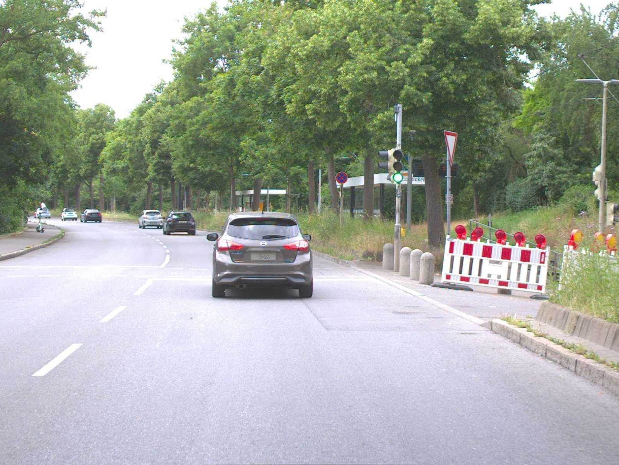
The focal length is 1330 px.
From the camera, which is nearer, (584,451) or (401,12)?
(584,451)

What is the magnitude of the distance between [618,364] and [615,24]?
52.1 meters

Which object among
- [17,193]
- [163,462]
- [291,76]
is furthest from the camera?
[17,193]

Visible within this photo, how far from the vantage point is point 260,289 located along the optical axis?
2244 centimetres

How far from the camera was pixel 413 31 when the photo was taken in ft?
115

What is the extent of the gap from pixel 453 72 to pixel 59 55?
103 feet

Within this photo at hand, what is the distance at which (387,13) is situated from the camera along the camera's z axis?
113 ft

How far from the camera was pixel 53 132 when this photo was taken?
62.9 metres

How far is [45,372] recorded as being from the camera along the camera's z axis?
12.4 m

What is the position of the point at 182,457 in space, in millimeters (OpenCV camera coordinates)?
(-794, 1398, 8299)

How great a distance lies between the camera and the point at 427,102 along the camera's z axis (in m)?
33.8

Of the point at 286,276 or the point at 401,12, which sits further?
the point at 401,12

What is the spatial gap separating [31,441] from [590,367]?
560 cm

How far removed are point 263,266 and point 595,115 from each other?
1651 inches

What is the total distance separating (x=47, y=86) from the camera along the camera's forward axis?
6637 cm

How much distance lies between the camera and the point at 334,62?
4129cm

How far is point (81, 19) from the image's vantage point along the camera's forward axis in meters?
63.6

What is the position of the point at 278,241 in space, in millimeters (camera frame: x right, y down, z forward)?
(-520, 145, 22227)

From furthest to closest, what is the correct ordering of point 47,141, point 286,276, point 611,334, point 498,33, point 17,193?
point 17,193, point 47,141, point 498,33, point 286,276, point 611,334

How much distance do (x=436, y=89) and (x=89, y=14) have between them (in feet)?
109

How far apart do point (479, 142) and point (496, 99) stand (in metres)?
2.79

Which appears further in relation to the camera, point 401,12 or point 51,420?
point 401,12

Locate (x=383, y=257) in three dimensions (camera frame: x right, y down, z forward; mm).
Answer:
(2028, 674, 36148)
